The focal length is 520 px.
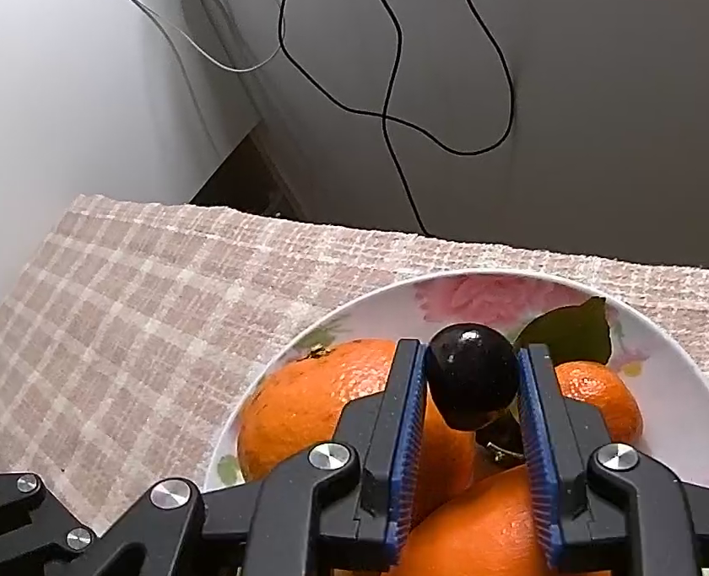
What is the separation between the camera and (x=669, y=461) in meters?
0.13

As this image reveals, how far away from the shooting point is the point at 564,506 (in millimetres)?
71

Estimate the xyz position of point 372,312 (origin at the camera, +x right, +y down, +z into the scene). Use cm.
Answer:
(0.7, 0.9, 20.3)

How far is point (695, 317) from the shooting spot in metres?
0.17

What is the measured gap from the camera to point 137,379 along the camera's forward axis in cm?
28.3

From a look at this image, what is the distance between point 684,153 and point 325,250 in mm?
375

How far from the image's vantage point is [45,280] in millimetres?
407

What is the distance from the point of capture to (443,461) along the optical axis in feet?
0.43

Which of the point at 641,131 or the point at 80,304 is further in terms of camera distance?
the point at 641,131

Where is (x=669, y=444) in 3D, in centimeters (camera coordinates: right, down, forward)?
(9.2, 5.1, 13.2)

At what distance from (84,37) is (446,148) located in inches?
17.27

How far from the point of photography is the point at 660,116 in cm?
40.6

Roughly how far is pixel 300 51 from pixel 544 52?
28.2 centimetres

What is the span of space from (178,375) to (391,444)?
21.2 cm

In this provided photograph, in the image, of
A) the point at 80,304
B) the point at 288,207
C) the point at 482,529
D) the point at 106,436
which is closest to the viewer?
the point at 482,529

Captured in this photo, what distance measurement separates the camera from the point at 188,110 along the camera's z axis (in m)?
0.61

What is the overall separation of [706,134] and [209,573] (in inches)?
20.10

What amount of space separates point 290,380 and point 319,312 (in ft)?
0.37

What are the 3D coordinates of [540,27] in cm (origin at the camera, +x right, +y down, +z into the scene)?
(15.9, -23.3, 40.0)

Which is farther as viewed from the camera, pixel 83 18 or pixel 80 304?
pixel 83 18

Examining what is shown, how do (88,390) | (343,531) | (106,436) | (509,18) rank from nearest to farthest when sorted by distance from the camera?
(343,531) → (106,436) → (88,390) → (509,18)

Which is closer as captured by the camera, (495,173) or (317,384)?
(317,384)

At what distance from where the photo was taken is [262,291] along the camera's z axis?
28.6cm
